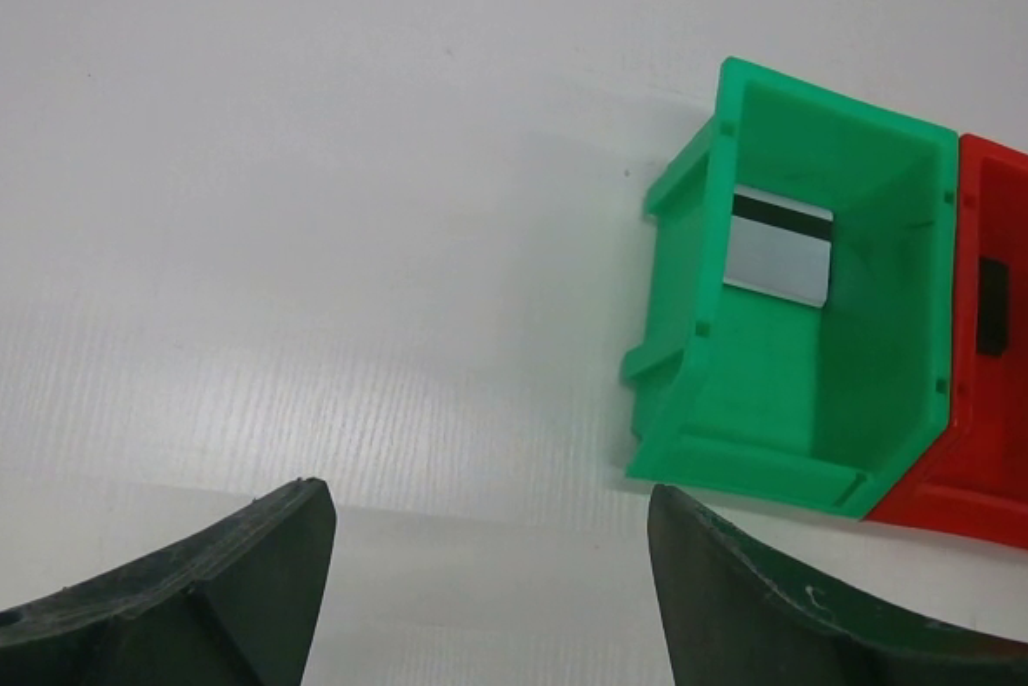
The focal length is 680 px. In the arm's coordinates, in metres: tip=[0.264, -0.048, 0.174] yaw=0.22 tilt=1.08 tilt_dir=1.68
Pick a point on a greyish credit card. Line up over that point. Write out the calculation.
Greyish credit card: pixel (780, 249)
Where the gripper would land: (422, 515)
Gap right in the image ≈ 0.183 m
Gap up in the image ≈ 0.142 m
Image right, in the arm's axes = (cos(yaw), sin(yaw)) = (cos(0.22), sin(0.22)) = (0.976, 0.218)
Image up, in the arm's axes = (-sin(yaw), cos(yaw)) = (-0.218, 0.976)
Move = gap right × image right + gap up × image up = 0.183 × (0.976, 0.218) + 0.142 × (-0.218, 0.976) = (0.148, 0.178) m
Target = tip + move = (0.264, -0.048) + (0.148, 0.178) = (0.412, 0.130) m
Length of the move = √(0.148² + 0.178²) = 0.231 m
Lined up before the move (within 0.02 m)? 0.231 ≥ 0.02, so no
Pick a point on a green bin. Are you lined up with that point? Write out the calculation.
Green bin: pixel (710, 413)
Where the gripper would land: (422, 515)
Gap right in the image ≈ 0.143 m
Gap up in the image ≈ 0.053 m
Image right, in the arm's axes = (cos(yaw), sin(yaw)) = (cos(0.22), sin(0.22)) = (0.976, 0.218)
Image up, in the arm's axes = (-sin(yaw), cos(yaw)) = (-0.218, 0.976)
Move = gap right × image right + gap up × image up = 0.143 × (0.976, 0.218) + 0.053 × (-0.218, 0.976) = (0.128, 0.083) m
Target = tip + move = (0.264, -0.048) + (0.128, 0.083) = (0.392, 0.035) m
Length of the move = √(0.128² + 0.083²) = 0.153 m
Lined up (within 0.02 m)? 0.153 ≥ 0.02, so no
